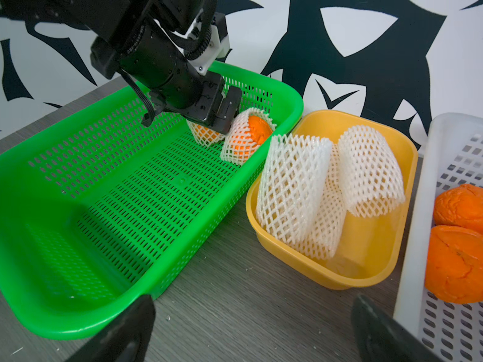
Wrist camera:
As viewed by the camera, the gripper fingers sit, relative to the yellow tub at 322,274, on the left.
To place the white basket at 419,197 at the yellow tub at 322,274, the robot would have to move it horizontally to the left in the image.
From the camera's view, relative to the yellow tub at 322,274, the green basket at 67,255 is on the left.
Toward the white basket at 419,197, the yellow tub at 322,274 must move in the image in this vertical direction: up.
